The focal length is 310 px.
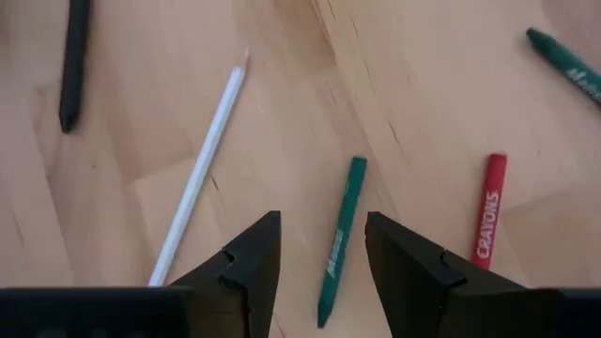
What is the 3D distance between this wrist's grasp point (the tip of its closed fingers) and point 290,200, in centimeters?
5.7

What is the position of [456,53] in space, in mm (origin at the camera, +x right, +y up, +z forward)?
(86, 63, 163)

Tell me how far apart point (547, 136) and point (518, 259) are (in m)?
0.064

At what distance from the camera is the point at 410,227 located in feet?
0.514

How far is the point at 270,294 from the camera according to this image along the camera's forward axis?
3.39 inches

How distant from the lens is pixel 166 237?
0.170 m

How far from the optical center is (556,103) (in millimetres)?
155

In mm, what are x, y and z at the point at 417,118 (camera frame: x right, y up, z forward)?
(64, 27, 162)

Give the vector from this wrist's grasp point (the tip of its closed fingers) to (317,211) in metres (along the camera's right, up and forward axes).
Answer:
(0.000, -0.004, 0.053)

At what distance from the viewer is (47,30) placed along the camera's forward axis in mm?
193

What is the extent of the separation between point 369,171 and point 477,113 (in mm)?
64

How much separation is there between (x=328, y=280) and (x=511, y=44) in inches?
6.18

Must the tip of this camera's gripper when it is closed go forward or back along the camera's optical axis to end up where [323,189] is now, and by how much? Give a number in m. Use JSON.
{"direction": "forward", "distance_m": 0.054}

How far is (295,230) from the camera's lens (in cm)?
16.3

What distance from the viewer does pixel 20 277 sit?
0.177 metres

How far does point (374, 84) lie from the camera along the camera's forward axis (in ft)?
0.544

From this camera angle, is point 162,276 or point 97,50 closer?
point 162,276

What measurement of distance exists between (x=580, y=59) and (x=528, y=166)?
0.058 meters

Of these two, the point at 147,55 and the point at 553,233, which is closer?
the point at 553,233

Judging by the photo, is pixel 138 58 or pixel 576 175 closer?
pixel 576 175

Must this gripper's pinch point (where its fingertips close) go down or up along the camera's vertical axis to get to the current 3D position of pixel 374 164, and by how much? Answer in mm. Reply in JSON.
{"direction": "up", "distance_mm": 21}

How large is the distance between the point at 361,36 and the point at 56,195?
20.1 centimetres

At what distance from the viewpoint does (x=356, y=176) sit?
157 millimetres

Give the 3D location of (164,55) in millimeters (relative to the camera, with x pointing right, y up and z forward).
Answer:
(-80, 69, 182)

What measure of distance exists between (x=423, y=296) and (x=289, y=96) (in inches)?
5.05
